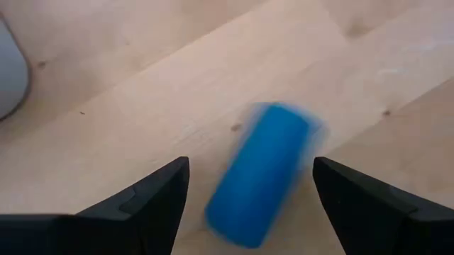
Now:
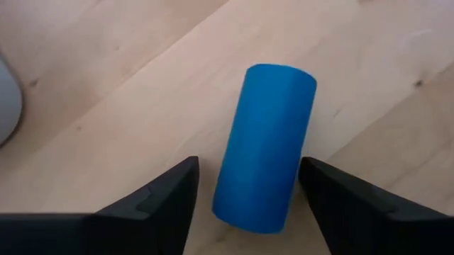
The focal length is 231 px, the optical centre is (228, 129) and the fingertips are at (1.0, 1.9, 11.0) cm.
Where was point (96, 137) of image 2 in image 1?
[97, 123]
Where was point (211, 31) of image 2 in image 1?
[218, 43]
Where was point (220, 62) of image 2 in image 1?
[222, 72]
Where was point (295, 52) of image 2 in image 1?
[288, 73]
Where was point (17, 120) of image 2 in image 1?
[21, 97]
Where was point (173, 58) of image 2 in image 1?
[180, 61]
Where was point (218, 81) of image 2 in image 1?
[218, 88]
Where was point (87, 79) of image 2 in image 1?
[95, 69]
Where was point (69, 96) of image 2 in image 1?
[75, 82]
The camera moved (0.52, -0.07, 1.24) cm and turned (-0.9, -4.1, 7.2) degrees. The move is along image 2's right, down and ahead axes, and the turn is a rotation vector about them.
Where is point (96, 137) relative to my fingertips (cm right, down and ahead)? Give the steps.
In image 1: (97, 123)
Lens distortion: small
With the camera's turn undone = (97, 123) rotated by (0.9, 4.1, -7.2) degrees = (118, 135)
Disparity in x = 118 - 96 = 22 px
Pixels from centre = 118 - 228 = -110 px
Depth = (focal length · move right - pixels from centre · move ahead) / disparity = (231 · 0.52 - (-110) · 1.24) / 22 = (120.12 - (-136.4)) / 22 = 256.52 / 22 = 11.7 cm
Right of the camera = (x - centre x) · depth / focal length = (96 - 228) · 11.7 / 231 = -6.7 cm
Down from the camera = (y - centre y) · depth / focal length = (137 - 129) · 11.7 / 231 = 0.4 cm
Offset = (right, down, depth) - fingertips = (-6.7, 0.4, 11.7) - (1.0, 1.9, 11.0) = (-7.7, -1.5, 0.7) cm
Between the fingers? no
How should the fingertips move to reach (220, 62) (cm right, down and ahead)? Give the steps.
In image 1: (222, 72)
Lens distortion: small, but there's too little parallax to triangulate reliably
Depth ≈ 11.4 cm
Right of the camera = (x - centre x) · depth / focal length = (220 - 228) · 11.4 / 231 = -0.4 cm
Down from the camera = (y - centre y) · depth / focal length = (62 - 129) · 11.4 / 231 = -3.3 cm
Offset = (right, down, depth) - fingertips = (-0.4, -3.3, 11.4) - (1.0, 1.9, 11.0) = (-1.4, -5.2, 0.4) cm
Between the fingers? no
